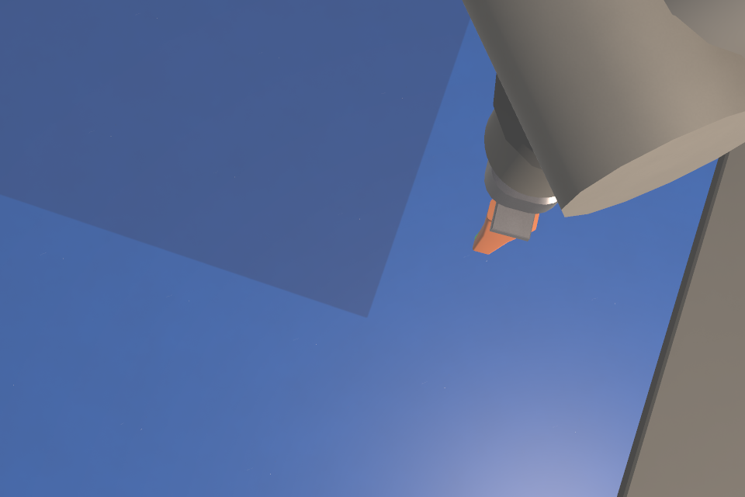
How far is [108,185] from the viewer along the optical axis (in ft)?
5.338

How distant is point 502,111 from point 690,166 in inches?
3.59

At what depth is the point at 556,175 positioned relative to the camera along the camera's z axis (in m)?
0.589

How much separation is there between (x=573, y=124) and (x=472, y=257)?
1.041 meters

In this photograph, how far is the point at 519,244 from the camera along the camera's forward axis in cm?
161.3

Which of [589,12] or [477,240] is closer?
[589,12]

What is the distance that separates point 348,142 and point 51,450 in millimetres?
483

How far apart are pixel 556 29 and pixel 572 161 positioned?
0.054 m

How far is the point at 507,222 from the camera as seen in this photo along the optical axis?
76.6 cm

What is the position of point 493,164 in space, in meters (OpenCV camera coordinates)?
(0.063, -0.044, 0.736)

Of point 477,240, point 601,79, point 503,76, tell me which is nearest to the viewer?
point 601,79

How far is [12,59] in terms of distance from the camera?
1658 millimetres

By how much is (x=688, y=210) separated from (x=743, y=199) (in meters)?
0.648

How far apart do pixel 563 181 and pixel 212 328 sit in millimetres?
1047

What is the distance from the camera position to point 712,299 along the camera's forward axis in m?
0.968

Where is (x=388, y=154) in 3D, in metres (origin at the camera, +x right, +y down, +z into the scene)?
(0.018, -0.108, 1.635)

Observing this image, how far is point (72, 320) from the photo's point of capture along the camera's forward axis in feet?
5.234

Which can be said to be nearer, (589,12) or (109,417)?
(589,12)

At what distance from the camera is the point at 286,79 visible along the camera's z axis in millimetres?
1653

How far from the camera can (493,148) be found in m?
0.726

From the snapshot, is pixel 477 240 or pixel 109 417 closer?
pixel 477 240

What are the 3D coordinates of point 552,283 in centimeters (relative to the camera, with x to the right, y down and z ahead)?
(20.5, 4.0, 160.4)

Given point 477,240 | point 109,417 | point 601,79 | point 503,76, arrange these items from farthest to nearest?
point 109,417, point 477,240, point 503,76, point 601,79
